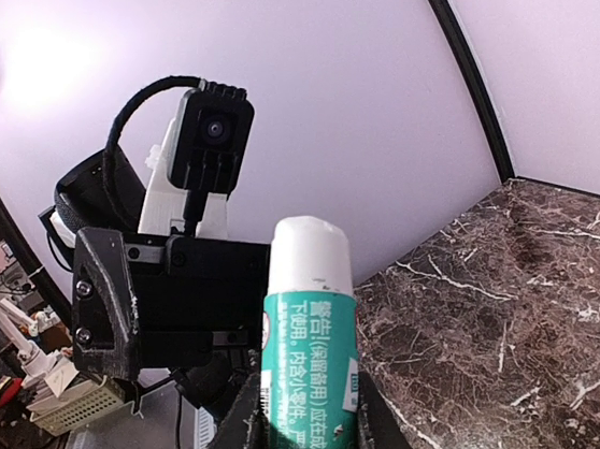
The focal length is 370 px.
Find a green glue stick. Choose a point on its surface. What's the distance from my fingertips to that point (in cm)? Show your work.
Where the fingertips would meet: pixel (308, 387), depth: about 9.4 cm
Green glue stick: pixel (309, 388), depth: about 7.0 cm
Ahead = object depth - fingertip depth = 7.0 - 9.4 = -2.4 cm
Right of the fingertips: about 0.0 cm
Down from the fingertips: about -1.3 cm
Distance = sqrt(ahead^2 + right^2 + down^2) = sqrt((-2.4)^2 + 0.0^2 + (-1.3)^2) = 2.7 cm
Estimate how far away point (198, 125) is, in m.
0.170
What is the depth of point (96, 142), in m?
0.595
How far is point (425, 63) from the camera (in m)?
0.730
